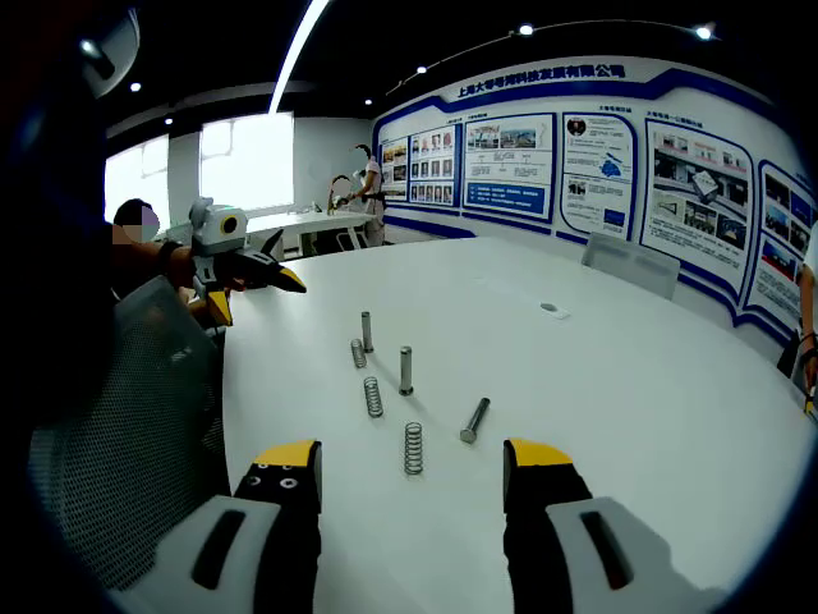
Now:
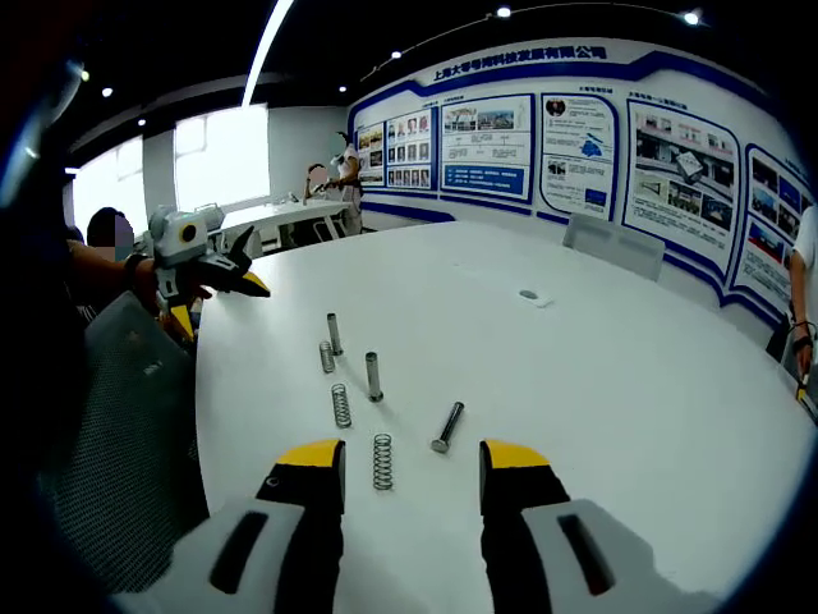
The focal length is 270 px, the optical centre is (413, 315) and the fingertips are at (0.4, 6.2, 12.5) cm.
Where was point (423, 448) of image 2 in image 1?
[451, 438]
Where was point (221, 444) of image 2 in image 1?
[247, 429]
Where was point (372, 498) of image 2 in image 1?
[402, 482]
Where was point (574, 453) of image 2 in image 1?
[591, 450]
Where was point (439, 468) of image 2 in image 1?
[466, 458]
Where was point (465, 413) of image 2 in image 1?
[491, 409]
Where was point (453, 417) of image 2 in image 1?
[480, 411]
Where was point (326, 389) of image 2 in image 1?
[358, 382]
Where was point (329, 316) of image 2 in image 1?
[363, 314]
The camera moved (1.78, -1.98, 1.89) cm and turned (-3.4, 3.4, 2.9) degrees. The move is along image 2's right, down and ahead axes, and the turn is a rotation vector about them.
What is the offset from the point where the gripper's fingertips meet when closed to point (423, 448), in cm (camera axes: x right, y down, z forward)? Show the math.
Match in image 1: (451, 438)
Lens distortion: small
With the camera's turn undone = (451, 438) rotated by (3.4, -3.4, -2.9) degrees = (440, 417)
Parallax in y = 417 - 448 = -31 px
Pixels from centre = 417 - 315 = 102 px
Depth = (focal length * move down - pixels from centre * move ahead) / parallax = (270 * (-1.98) - 102 * 1.89) / (-31) = (-534.6 - 192.78) / (-31) = -727.38 / (-31) = 23.5 cm
Right of the camera ~ 0.9 cm
Down from the camera ~ 12.6 cm
From the fingertips = (right, down, depth) - fingertips = (0.9, 12.6, 23.5) - (0.4, 6.2, 12.5) = (0.5, 6.4, 11.0) cm
Between the fingers? no
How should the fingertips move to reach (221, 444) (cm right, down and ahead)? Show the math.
Match in image 1: (247, 429)
Lens distortion: too large to triangulate
Estimated depth ~ 20.3 cm
Right of the camera ~ -19.8 cm
Down from the camera ~ 13.3 cm
From the fingertips = (right, down, depth) - fingertips = (-19.8, 13.3, 20.3) - (0.4, 6.2, 12.5) = (-20.2, 7.1, 7.8) cm
Between the fingers? no
